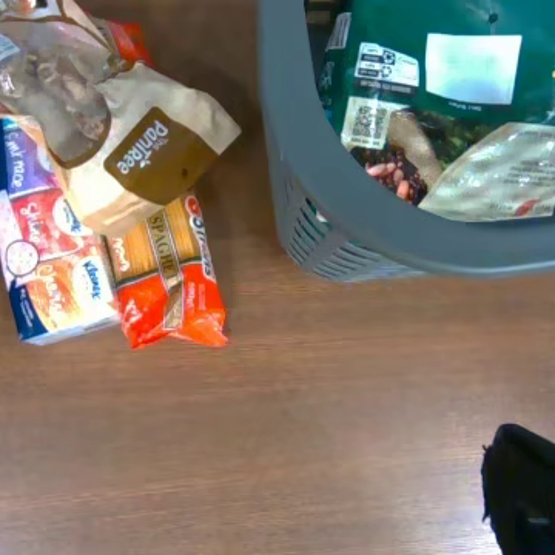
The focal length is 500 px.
Along the gripper's forward direction, how far do the fingertips have left to the red-orange packet at 170,299? I need it in m.
Answer:
0.266
The teal packet at 461,79: lateral and vertical shift needed to align the TCP? I need it in m.
Answer:
right by 0.147 and up by 0.045
what's the forward distance to the teal packet at 461,79 from the fingertips along the gripper's pointing direction
I need it in m.
Answer:
0.294
Relative to my fingertips, how far to the side is the red-orange packet at 170,299? I need it in m.
Answer:
left by 0.058
